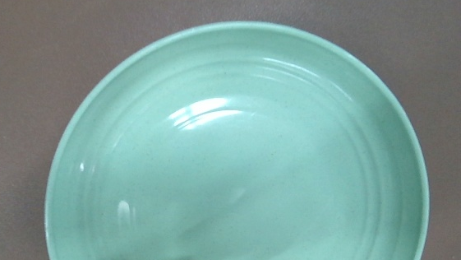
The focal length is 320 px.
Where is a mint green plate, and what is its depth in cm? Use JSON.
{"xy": [241, 147], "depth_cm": 17.9}
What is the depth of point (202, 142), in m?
0.177
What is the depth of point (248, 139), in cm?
17.8
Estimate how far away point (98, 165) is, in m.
0.172
